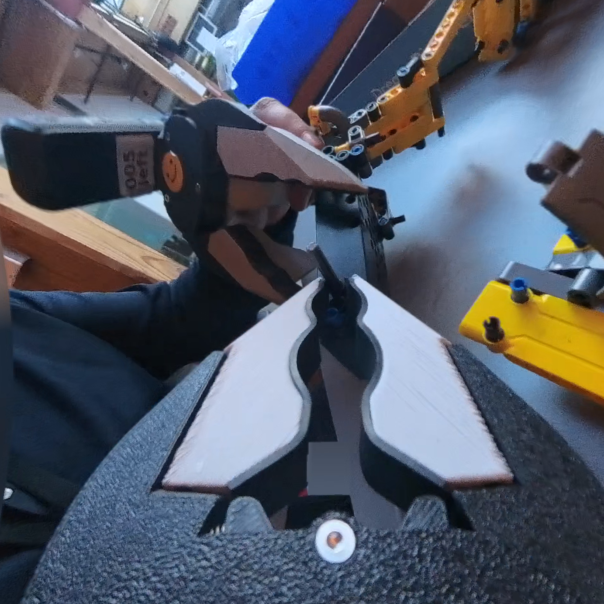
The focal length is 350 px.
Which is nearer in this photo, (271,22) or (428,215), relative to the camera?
(428,215)

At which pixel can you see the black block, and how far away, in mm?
(366,232), 177 mm

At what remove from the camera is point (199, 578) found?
0.157 ft

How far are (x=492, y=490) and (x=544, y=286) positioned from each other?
3.09 inches

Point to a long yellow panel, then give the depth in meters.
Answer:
(599, 364), 0.089 meters

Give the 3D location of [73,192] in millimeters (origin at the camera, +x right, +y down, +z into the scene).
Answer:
(-125, -60, 214)

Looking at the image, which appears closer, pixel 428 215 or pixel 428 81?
pixel 428 81

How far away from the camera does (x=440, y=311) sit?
182mm

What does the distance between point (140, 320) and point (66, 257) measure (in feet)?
1.759

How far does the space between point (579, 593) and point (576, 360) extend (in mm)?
68

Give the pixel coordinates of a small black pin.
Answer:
(329, 278)

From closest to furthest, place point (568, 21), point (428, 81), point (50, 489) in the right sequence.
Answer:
point (428, 81)
point (568, 21)
point (50, 489)

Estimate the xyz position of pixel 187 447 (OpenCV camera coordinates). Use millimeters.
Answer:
(-22, 29, 71)

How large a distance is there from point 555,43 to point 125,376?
1.443ft

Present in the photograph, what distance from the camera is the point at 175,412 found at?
7.9 cm

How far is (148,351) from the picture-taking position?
432 millimetres

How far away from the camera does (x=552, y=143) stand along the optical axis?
0.078m

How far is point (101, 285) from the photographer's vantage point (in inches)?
34.53

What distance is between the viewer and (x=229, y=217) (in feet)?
0.829

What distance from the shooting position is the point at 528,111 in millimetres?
202
